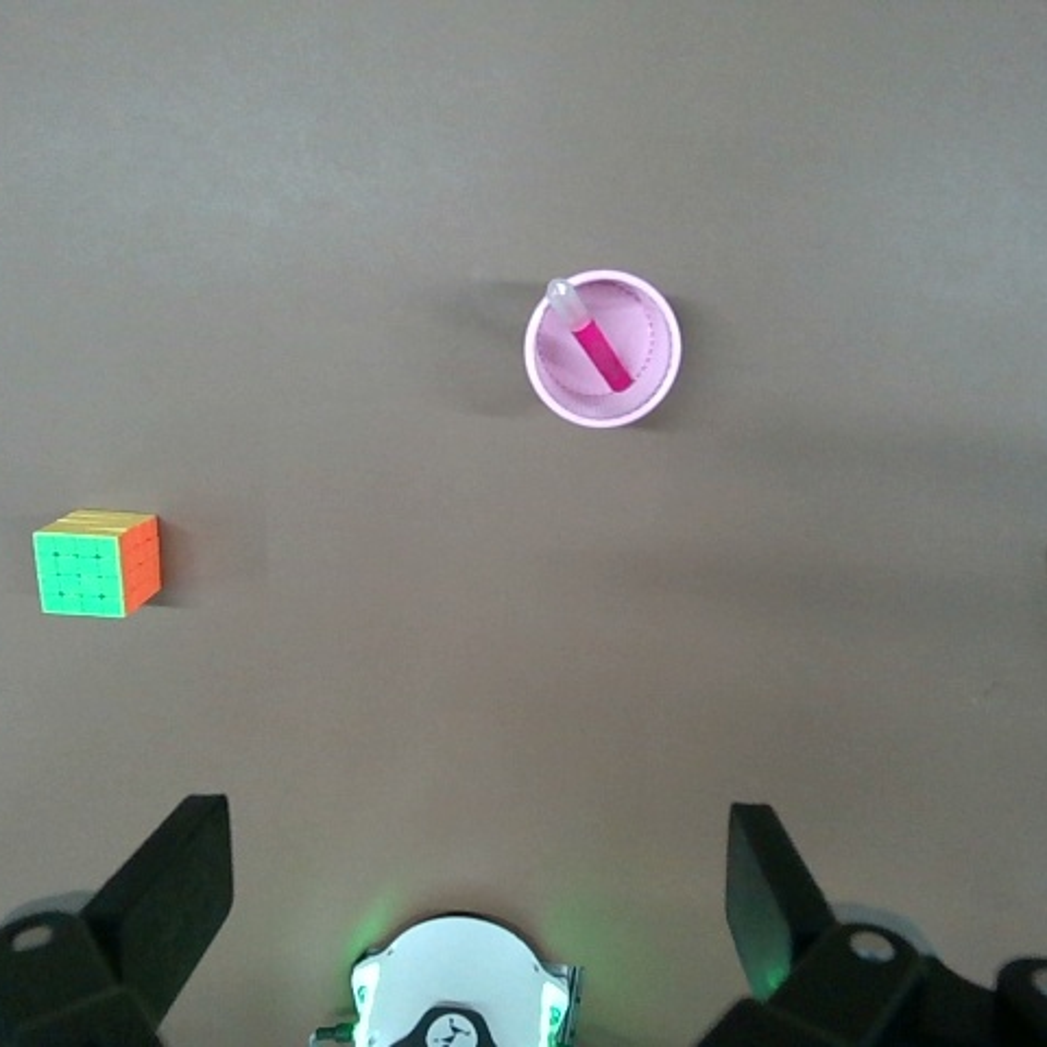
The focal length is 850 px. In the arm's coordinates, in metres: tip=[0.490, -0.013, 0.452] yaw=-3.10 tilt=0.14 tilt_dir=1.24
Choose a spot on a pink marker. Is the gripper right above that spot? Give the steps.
Pink marker: at (561, 295)
Spot straight below the gripper: (549, 482)
Offset right in the image ≈ 0.012 m
Offset up in the image ≈ 0.123 m
Image right, in the arm's axes = (cos(yaw), sin(yaw)) = (cos(-3.10), sin(-3.10)) = (-0.999, -0.042)
Image up, in the arm's axes = (-sin(yaw), cos(yaw)) = (0.042, -0.999)
Move = offset right × image right + offset up × image up = 0.012 × (-0.999, -0.042) + 0.123 × (0.042, -0.999) = (-0.007, -0.123) m
Goal = tip + move = (0.490, -0.013) + (-0.007, -0.123) = (0.483, -0.136) m
Distance to move = √((-0.007)² + (-0.123)²) = 0.123 m
Lined up (within 0.02 m)? 0.123 ≥ 0.02, so no
